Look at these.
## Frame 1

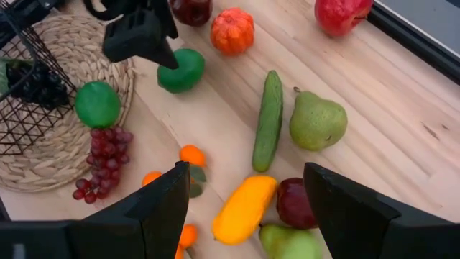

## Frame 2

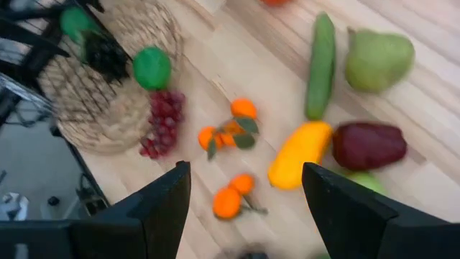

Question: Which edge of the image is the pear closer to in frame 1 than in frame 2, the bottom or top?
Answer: Bottom.

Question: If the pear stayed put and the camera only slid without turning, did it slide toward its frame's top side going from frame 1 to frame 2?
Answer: No.

